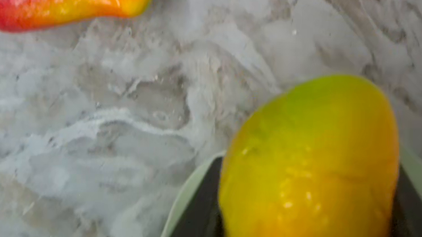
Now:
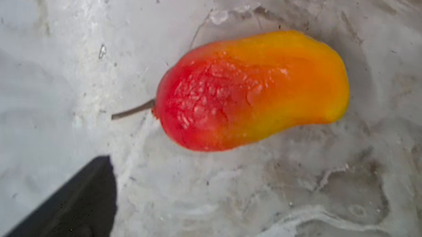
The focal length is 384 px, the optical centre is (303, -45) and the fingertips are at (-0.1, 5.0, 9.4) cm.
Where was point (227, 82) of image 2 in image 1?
out of view
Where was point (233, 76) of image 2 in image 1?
out of view
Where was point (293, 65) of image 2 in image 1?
out of view
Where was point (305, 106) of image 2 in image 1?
out of view
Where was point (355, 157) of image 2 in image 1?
[165, 70]
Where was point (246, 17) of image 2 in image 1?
out of view
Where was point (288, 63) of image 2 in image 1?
out of view
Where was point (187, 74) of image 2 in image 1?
out of view
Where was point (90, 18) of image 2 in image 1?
out of view
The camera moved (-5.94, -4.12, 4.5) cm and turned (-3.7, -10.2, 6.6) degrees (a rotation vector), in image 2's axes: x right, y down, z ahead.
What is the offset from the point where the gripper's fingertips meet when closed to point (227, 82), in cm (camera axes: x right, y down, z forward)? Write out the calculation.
Match in image 1: out of view, so can't triangulate
Depth by eye ≈ 15.2 cm
Right of the camera ≈ -3.0 cm
Down from the camera ≈ 4.7 cm
From the fingertips = (right, down, depth) - fingertips = (-3.0, 4.7, 15.2) - (-0.1, 5.0, 9.4) = (-2.9, -0.3, 5.8) cm
Is that point where the fingertips would close? no
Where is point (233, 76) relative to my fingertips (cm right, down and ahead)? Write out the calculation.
Match in image 1: out of view, so can't triangulate
Depth by eye ≈ 15.3 cm
Right of the camera ≈ -2.8 cm
Down from the camera ≈ 4.5 cm
From the fingertips = (right, down, depth) - fingertips = (-2.8, 4.5, 15.3) - (-0.1, 5.0, 9.4) = (-2.7, -0.5, 5.9) cm
Is that point where the fingertips would close? no
